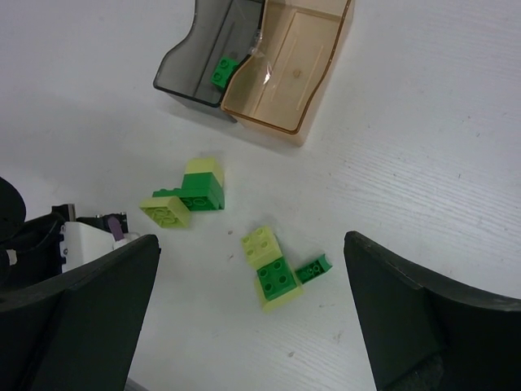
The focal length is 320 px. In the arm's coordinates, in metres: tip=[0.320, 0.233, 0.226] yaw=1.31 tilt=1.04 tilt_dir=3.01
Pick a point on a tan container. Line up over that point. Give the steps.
Tan container: pixel (273, 95)
Going straight down, the gripper lands at: (301, 243)
Gap right in the image ≈ -0.024 m
Gap up in the image ≈ 0.164 m
Image right, in the arm's axes = (cos(yaw), sin(yaw)) = (cos(1.31), sin(1.31)) = (0.258, 0.966)
Image up, in the arm's axes = (-sin(yaw), cos(yaw)) = (-0.966, 0.258)
Move = gap right × image right + gap up × image up = -0.024 × (0.258, 0.966) + 0.164 × (-0.966, 0.258) = (-0.165, 0.019) m
Target = tip + move = (0.320, 0.233) + (-0.165, 0.019) = (0.155, 0.252) m
Length of the move = √((-0.165)² + 0.019²) = 0.166 m
Already lined up (within 0.02 m)? 0.166 ≥ 0.02, so no
